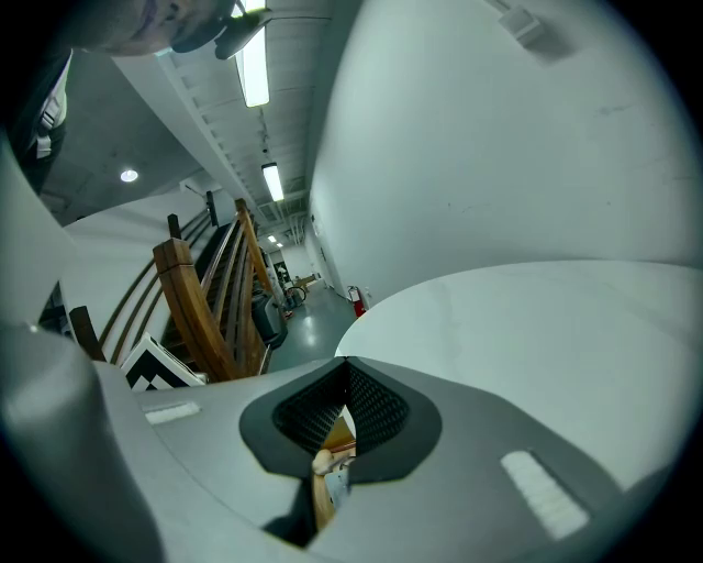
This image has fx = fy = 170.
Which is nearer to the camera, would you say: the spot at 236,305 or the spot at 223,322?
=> The spot at 223,322.
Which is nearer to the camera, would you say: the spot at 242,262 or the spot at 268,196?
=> The spot at 242,262.
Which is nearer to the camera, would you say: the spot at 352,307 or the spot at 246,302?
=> The spot at 246,302.
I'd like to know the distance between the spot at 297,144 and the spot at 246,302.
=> 2.16 metres.
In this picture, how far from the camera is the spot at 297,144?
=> 1.83 metres.
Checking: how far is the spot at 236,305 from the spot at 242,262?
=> 0.67 metres.
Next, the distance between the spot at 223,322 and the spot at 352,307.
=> 1.85 metres.
